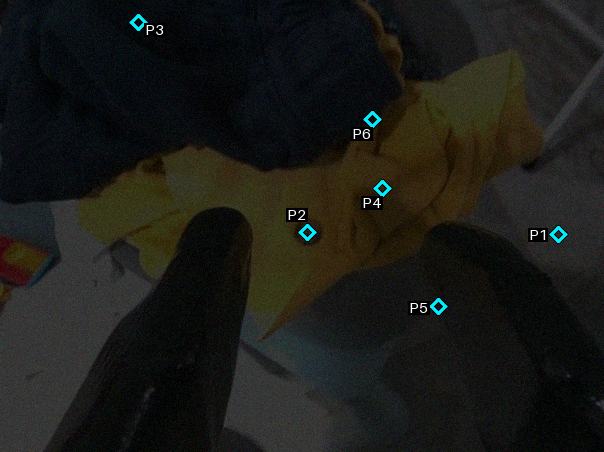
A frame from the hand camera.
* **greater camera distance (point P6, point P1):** point P1
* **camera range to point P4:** 20.4 cm
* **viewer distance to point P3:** 17.4 cm
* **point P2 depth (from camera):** 20.2 cm
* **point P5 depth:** 10.2 cm
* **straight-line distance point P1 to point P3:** 83.4 cm
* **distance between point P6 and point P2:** 5.9 cm
